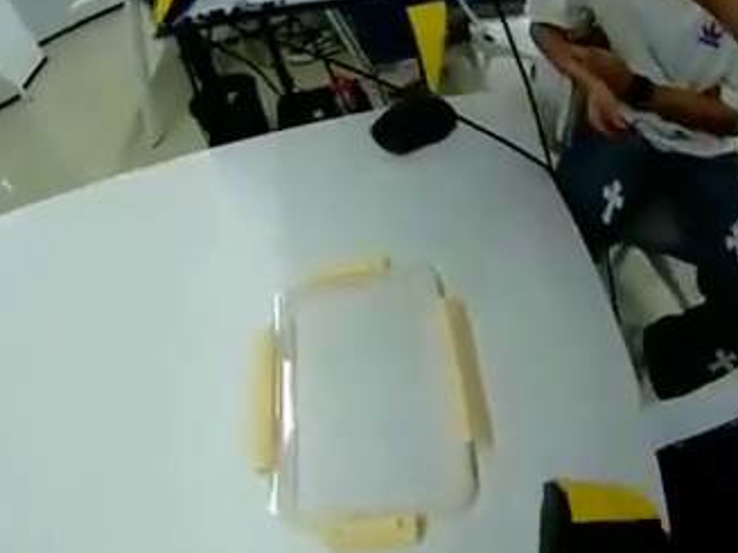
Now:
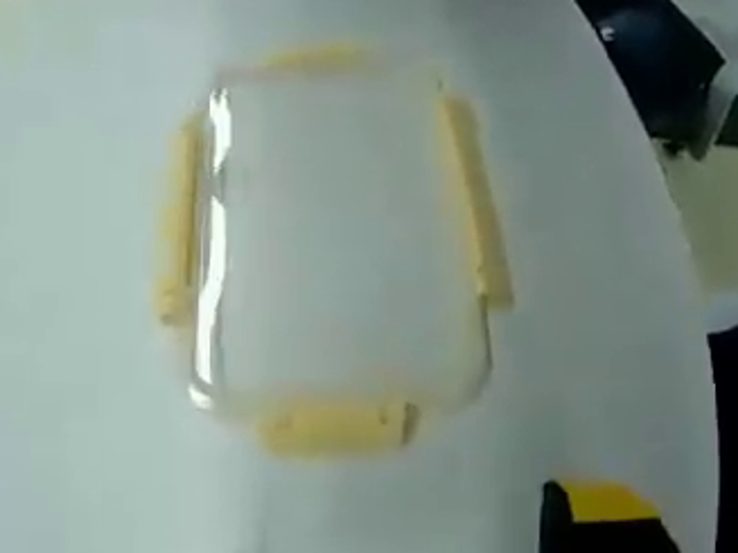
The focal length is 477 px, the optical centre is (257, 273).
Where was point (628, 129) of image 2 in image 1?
[590, 293]
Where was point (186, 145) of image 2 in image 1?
[265, 347]
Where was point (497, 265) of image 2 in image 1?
[481, 418]
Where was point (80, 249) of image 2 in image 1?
[189, 417]
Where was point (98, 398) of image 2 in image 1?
[207, 520]
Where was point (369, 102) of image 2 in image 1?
[392, 306]
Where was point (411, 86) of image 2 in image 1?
[423, 289]
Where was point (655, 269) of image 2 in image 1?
[606, 402]
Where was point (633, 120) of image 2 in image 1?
[595, 284]
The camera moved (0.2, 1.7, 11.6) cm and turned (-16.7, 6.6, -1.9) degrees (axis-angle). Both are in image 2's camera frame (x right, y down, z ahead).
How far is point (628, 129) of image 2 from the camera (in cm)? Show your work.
Match in image 1: (590, 293)
Lens distortion: too large to triangulate
Depth ≈ 21.5 cm
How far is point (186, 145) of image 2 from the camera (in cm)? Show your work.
Match in image 1: (265, 347)
Lens distortion: small
Corrected for the turn = (265, 347) rotated by (16.7, -6.6, 1.9) degrees = (209, 206)
Shift in y = 206 - 145 = 61 px
Pixels from centre = 206 - 273 = -67 px
Depth = (focal length × move down - pixels from centre × move ahead) / shift = (477 × 1.7 - (-67) × 11.6) / 61 = (810.9 - (-777.2)) / 61 = 1588.1 / 61 = 26.0 cm
